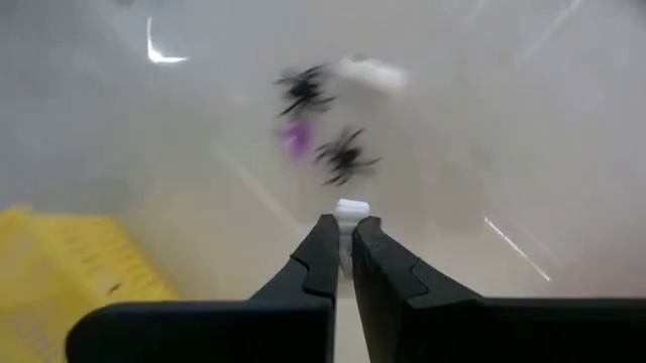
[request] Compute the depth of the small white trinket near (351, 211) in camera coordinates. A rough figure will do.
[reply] 4 inches.
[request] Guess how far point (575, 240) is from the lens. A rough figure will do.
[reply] 7 inches.
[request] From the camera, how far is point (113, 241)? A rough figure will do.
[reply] 8 inches.
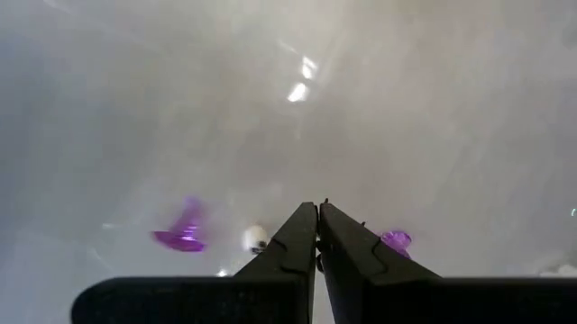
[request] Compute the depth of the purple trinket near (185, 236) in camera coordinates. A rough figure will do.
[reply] 6 inches.
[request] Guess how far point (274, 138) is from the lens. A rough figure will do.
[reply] 6 inches.
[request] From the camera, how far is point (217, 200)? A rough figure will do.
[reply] 6 inches.
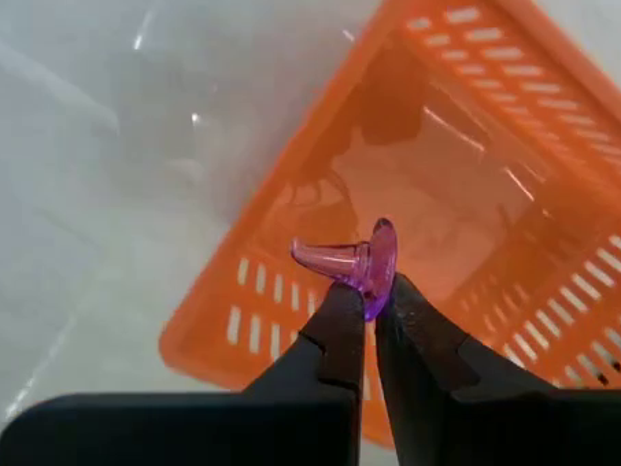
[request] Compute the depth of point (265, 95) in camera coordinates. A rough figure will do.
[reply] 6 inches.
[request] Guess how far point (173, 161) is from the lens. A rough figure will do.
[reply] 6 inches.
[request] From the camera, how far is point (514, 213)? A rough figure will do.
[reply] 7 inches.
